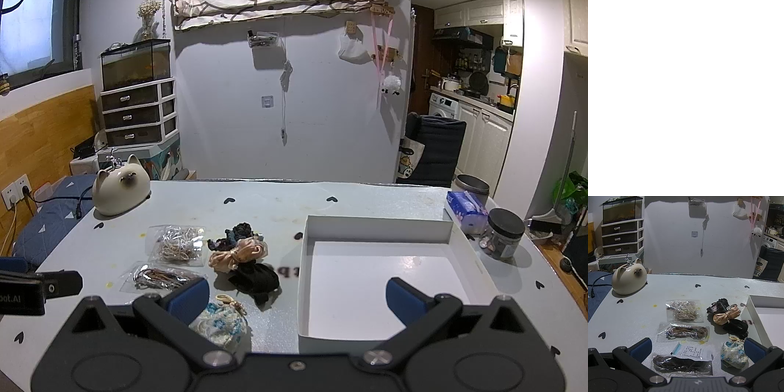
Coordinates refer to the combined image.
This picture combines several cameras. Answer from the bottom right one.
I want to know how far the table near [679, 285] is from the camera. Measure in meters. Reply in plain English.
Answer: The distance from the camera to the table near [679, 285] is 0.650m.
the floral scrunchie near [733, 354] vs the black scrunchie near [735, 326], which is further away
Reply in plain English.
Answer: Between the floral scrunchie near [733, 354] and the black scrunchie near [735, 326], the object deeper in the scene is the black scrunchie.
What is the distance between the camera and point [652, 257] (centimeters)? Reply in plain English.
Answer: The depth of point [652, 257] is 132.2cm.
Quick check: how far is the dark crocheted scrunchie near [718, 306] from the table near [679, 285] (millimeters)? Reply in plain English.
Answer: From the dark crocheted scrunchie near [718, 306] to the table near [679, 285] it is 250mm.
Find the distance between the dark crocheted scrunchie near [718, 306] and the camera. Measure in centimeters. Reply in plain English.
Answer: From the viewpoint of this photo, the dark crocheted scrunchie near [718, 306] is 45.5cm away.
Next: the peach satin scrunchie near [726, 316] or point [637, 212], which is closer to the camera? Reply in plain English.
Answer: Between the peach satin scrunchie near [726, 316] and point [637, 212], the one more in the foreground is the peach satin scrunchie near [726, 316].
